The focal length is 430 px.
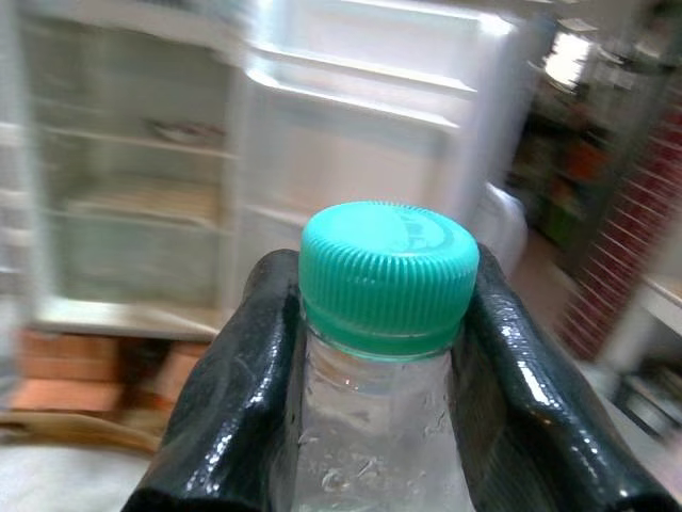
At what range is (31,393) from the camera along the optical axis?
3.180ft

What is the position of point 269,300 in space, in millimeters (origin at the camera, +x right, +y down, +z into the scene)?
(-12, 8, 71)

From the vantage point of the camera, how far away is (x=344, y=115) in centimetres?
66.8

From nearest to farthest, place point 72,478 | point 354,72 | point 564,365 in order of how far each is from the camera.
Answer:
point 564,365 → point 354,72 → point 72,478

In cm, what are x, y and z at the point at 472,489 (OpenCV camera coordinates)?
(2.3, 4.1, 7.4)

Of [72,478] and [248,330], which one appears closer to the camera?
[248,330]

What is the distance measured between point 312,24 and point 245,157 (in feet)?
0.737

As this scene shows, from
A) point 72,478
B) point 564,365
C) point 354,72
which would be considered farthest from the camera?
point 72,478

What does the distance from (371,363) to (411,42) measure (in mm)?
633

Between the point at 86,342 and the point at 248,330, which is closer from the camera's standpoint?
the point at 248,330

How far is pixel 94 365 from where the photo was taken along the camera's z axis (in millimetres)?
1010

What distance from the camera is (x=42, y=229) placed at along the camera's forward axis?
896 millimetres

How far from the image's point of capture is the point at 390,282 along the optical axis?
0.063 m

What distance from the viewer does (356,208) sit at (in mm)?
83

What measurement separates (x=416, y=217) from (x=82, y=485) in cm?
106.4

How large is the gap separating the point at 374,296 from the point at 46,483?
109.6 centimetres

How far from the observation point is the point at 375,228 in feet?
0.242

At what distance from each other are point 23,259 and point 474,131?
0.882 meters

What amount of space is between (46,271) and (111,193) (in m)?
0.216

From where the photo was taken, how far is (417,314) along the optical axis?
0.065m

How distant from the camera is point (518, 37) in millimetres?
516

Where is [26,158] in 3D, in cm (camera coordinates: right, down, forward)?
(-59.3, -17.1, 81.9)
